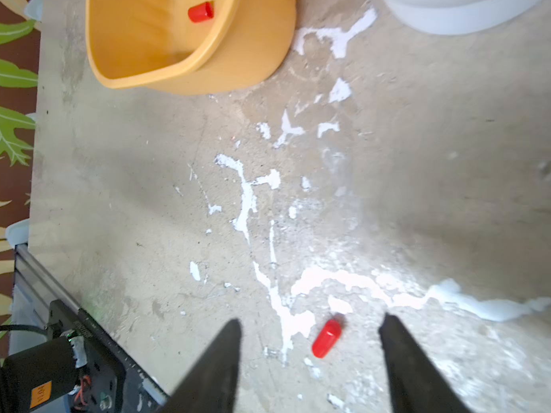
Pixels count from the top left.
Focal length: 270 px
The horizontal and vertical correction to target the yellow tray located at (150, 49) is 0.142 m to the left and 0.080 m up.
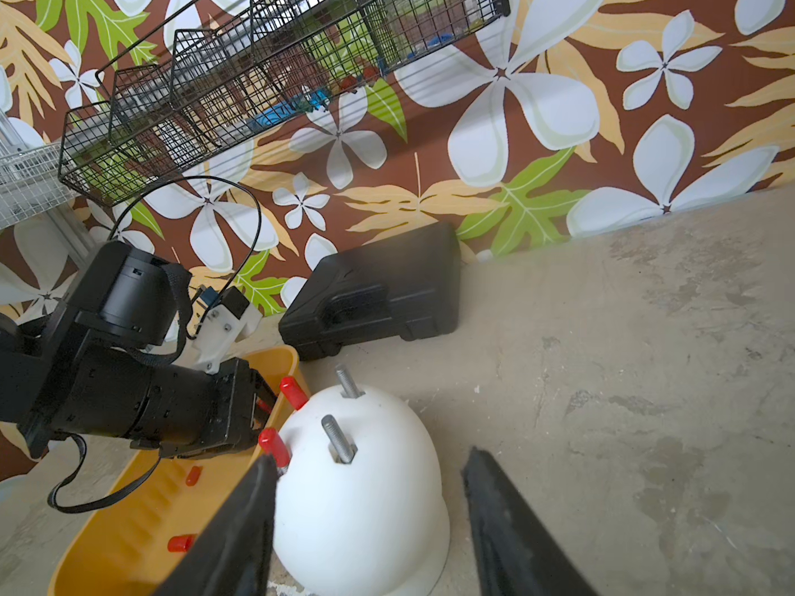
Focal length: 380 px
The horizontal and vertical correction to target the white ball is 0.005 m to the left and 0.120 m down.
